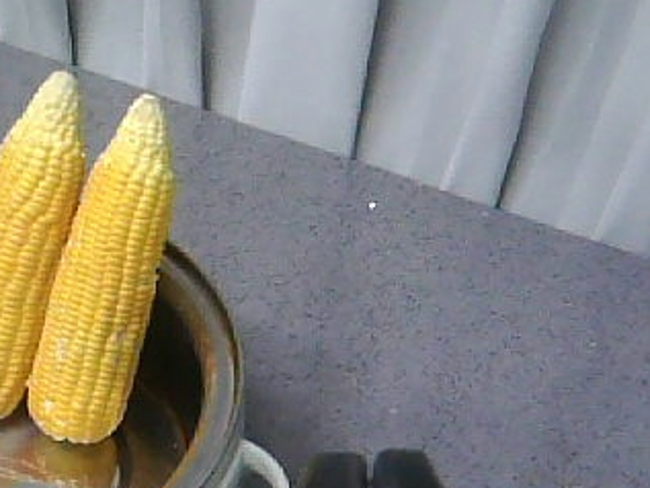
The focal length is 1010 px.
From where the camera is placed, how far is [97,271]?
1.574 feet

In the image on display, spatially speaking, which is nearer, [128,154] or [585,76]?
[128,154]

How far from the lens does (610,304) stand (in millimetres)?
743

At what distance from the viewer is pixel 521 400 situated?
66.4 cm

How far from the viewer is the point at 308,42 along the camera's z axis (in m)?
0.77

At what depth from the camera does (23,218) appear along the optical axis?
48.8 cm

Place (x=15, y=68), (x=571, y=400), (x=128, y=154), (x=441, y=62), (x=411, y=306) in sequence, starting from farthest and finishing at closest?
(x=15, y=68)
(x=441, y=62)
(x=411, y=306)
(x=571, y=400)
(x=128, y=154)

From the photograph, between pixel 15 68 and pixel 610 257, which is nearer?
pixel 610 257

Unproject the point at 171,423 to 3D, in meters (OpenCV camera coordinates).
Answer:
(-0.081, 0.096, 0.542)

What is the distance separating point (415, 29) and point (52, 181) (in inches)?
13.87

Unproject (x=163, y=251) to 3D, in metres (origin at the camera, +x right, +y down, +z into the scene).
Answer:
(-0.082, 0.004, 0.519)

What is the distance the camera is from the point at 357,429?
0.63 meters

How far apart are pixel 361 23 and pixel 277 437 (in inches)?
12.21

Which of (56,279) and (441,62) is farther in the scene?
(441,62)

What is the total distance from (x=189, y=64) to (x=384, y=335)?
28.9 cm

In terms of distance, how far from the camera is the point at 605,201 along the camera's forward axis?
0.78 metres

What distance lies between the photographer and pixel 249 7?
78.8cm

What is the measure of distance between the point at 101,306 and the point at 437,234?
352 millimetres

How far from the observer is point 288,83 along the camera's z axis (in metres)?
0.80

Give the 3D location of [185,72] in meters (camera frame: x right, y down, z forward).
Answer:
(-0.112, -0.138, 0.834)

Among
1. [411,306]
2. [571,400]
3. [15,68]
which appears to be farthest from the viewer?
[15,68]

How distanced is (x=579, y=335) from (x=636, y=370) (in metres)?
0.05

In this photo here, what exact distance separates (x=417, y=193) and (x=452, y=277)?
9.6 centimetres
